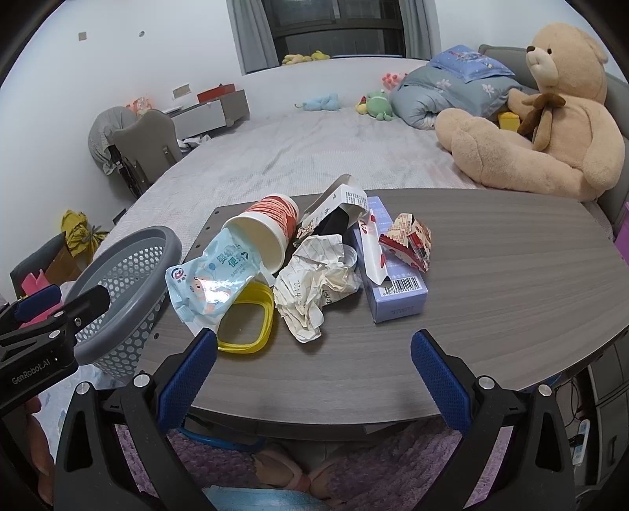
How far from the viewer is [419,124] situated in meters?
0.924

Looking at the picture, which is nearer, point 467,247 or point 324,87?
point 467,247

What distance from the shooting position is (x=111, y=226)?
130.4 centimetres

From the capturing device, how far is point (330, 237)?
20.4cm

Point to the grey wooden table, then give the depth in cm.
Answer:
(511, 283), 19.4 cm

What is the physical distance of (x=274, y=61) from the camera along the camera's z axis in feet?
4.522

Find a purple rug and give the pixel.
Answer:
[354, 472]

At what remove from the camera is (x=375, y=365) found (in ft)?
0.556

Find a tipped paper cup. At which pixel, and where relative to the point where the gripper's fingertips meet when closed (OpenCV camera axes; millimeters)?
(263, 232), offset (-48, -64, 89)

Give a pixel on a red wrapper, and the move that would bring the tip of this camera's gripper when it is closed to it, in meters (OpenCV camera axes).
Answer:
[409, 239], offset (0.069, -0.053, 0.040)

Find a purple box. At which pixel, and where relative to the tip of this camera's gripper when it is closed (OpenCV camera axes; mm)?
(393,283), offset (61, -20, 54)

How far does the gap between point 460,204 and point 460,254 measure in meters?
0.111

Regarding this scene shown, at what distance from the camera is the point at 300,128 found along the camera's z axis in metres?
1.069

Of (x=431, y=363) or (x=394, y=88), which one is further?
(x=394, y=88)

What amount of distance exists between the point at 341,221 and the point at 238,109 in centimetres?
158.9

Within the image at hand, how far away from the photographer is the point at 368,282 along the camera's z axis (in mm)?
192

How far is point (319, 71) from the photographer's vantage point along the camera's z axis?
1.295 metres

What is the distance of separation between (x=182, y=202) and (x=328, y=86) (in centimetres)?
136.2

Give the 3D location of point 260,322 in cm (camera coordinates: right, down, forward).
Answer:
(-5.0, 5.4, 21.3)

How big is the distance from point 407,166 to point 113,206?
190.7 cm

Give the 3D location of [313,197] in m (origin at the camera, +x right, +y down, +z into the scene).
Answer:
(-0.002, -0.099, 0.356)

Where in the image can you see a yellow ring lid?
(247,322)

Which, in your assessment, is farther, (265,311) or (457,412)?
(265,311)
